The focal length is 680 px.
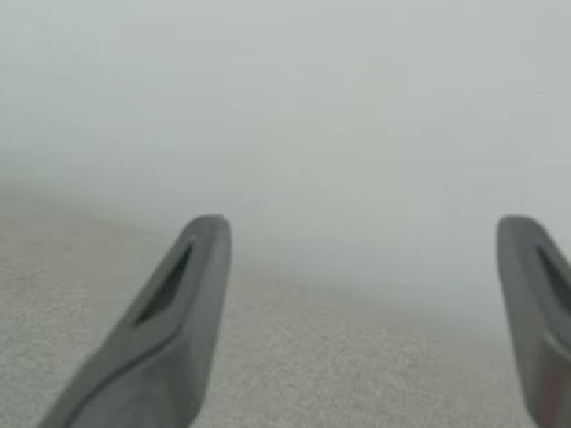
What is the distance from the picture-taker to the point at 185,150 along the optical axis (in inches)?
26.45

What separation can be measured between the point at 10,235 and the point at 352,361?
0.269m

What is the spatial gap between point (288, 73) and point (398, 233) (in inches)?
6.83

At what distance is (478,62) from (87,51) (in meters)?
0.383

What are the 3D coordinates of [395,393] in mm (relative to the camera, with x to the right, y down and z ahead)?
(63, 101, 380)

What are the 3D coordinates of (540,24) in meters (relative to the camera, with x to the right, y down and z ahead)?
(0.190, -0.143, 0.485)

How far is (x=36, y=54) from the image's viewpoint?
0.708 metres

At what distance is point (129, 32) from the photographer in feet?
2.119

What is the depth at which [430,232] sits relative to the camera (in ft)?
1.935

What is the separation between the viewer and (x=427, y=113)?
1.801 ft

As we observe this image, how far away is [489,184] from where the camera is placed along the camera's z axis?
550 mm

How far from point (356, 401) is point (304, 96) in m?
0.303

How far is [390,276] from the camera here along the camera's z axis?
62.6 cm

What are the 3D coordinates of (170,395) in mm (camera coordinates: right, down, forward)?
(-14, 23, 86)

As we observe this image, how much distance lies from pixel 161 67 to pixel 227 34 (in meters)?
0.081

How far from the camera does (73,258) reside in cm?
48.1

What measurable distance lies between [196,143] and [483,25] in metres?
0.296

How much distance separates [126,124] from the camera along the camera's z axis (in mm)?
692
